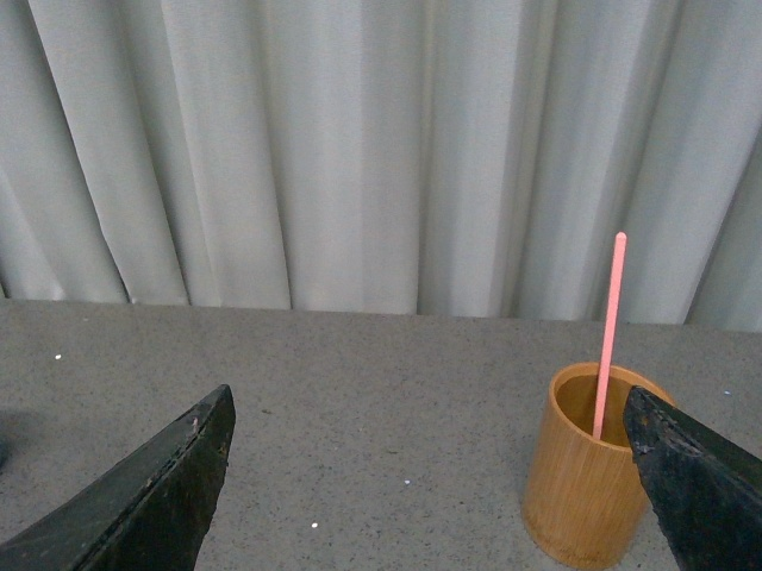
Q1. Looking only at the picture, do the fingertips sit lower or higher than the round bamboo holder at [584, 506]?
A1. In the picture, the fingertips appear higher than the round bamboo holder at [584, 506].

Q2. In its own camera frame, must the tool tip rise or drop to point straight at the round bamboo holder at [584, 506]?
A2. Move down in the image.

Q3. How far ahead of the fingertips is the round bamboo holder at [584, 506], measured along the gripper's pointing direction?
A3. About 124 millimeters.

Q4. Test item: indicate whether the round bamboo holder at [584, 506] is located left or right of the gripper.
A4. Should be right.

